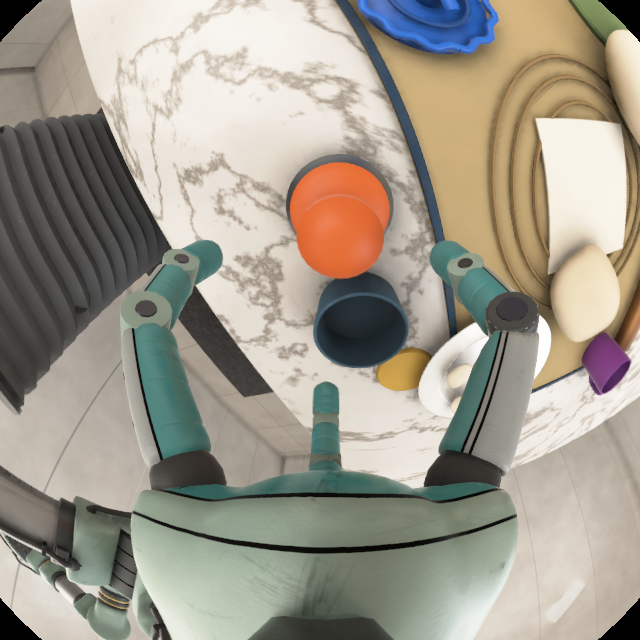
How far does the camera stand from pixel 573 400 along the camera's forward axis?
0.380 metres

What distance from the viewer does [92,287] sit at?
0.295 metres

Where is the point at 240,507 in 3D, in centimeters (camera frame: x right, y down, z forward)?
(-1.0, 2.4, 2.6)

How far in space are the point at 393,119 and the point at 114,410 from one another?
1.422 m

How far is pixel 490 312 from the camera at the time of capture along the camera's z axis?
0.066 metres

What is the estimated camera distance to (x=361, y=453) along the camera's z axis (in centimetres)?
48.6

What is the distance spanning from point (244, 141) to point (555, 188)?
31.3 centimetres

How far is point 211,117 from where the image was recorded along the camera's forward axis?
0.543 feet

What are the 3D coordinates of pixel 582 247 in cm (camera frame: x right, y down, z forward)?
(31.1, -8.6, 17.8)

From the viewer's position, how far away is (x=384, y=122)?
16.5cm

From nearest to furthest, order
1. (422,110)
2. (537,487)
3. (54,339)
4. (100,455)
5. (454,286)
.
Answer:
(454,286) → (422,110) → (54,339) → (100,455) → (537,487)

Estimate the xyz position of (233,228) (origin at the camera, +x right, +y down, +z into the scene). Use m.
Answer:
(-0.085, -0.090, 0.232)

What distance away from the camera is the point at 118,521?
13.0 cm

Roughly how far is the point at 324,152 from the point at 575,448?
2.312 meters

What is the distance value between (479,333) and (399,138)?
22.8 cm

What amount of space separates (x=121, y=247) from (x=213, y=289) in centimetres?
27.0

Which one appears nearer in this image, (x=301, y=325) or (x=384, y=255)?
(x=384, y=255)

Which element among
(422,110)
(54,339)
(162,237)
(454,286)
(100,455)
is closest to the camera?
(454,286)

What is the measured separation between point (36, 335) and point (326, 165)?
397 millimetres

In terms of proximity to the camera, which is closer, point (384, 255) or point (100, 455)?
point (384, 255)

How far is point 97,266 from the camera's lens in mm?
304

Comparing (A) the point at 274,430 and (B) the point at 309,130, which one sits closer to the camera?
(B) the point at 309,130

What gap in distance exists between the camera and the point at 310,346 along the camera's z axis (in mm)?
314
